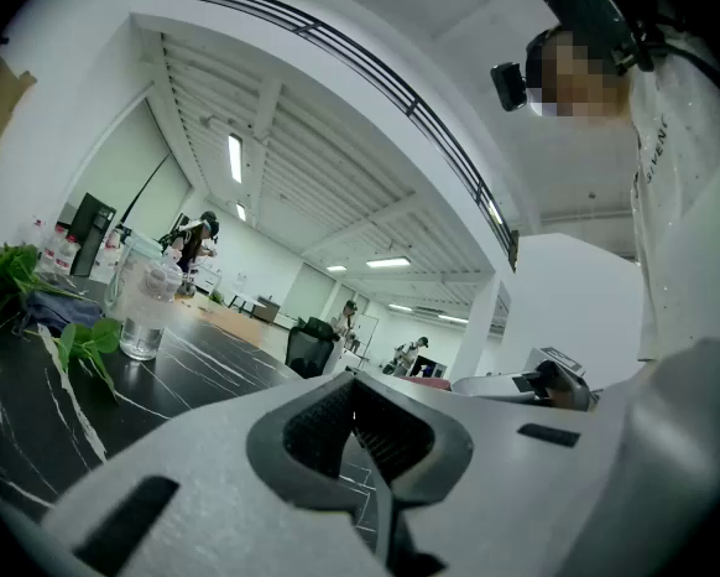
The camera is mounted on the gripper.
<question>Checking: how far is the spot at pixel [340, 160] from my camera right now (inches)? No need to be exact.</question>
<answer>I'd estimate 79 in.</answer>
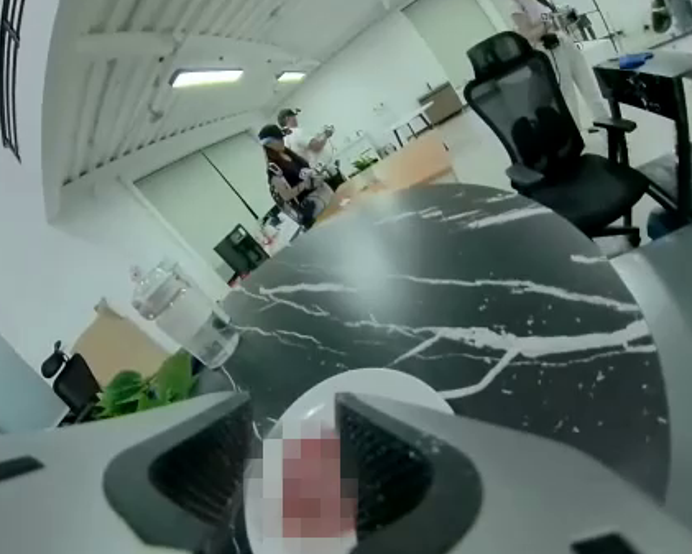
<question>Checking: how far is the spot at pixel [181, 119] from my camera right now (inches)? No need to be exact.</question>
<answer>I'd estimate 106 in.</answer>
